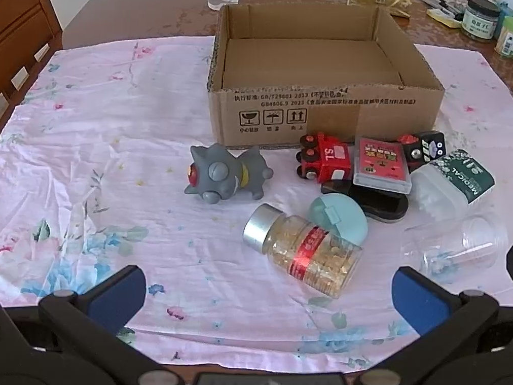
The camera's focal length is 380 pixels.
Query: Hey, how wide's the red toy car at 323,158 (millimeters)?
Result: about 52 millimeters
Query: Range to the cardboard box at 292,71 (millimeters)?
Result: about 493 millimeters
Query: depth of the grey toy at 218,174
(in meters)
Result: about 0.321 meters
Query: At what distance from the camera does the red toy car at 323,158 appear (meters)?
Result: about 0.363 meters
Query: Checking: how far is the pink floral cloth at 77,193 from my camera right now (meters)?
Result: about 0.354 meters
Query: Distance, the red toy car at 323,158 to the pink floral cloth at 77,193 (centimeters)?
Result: about 25.2 centimeters
